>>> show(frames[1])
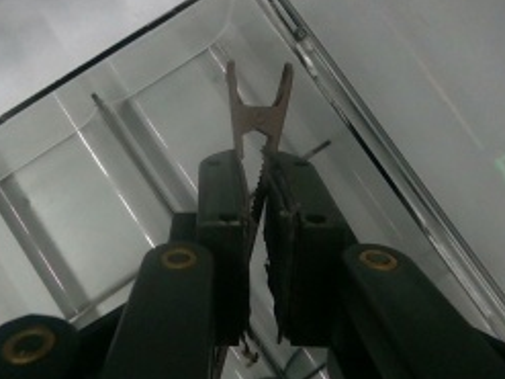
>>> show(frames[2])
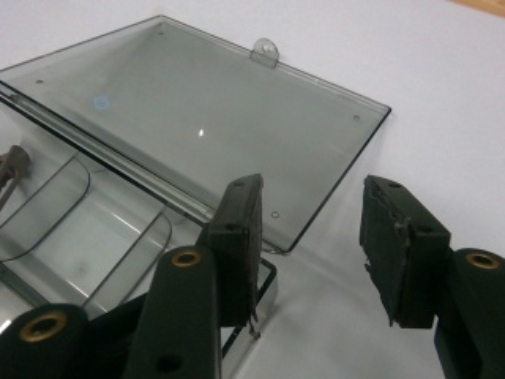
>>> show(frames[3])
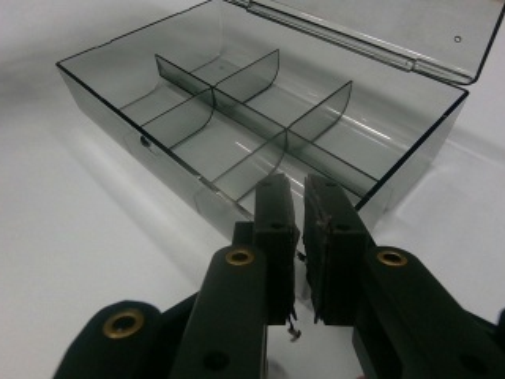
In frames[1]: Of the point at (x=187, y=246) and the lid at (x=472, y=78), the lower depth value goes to the point at (x=187, y=246).
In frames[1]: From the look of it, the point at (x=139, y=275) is 6.8 cm from the camera.
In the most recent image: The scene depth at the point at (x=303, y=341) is 13.2 cm.
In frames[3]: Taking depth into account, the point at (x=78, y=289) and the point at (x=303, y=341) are 10.0 cm apart.
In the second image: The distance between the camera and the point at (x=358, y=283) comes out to 15.7 cm.
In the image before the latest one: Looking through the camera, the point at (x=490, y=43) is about 21.9 cm away.
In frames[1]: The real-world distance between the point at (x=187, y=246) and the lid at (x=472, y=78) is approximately 16.7 cm.
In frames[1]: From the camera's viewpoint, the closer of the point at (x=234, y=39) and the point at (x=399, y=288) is the point at (x=399, y=288).
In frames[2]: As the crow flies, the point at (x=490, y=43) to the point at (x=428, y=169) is 11.6 cm.
